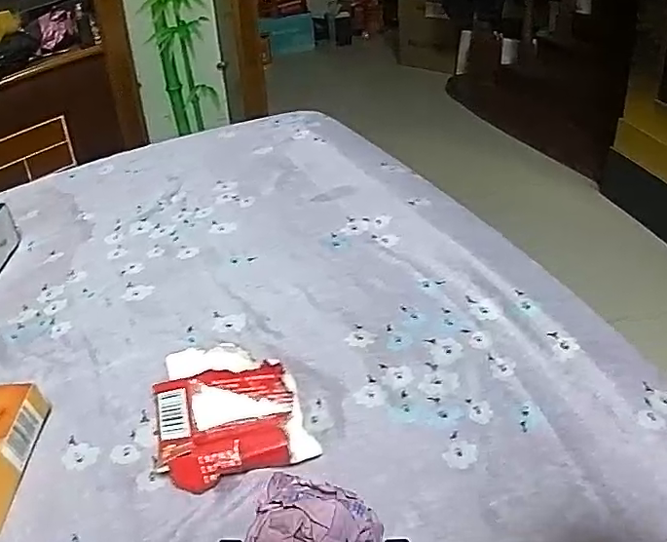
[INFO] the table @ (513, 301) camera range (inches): 16.7
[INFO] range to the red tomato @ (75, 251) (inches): not visible
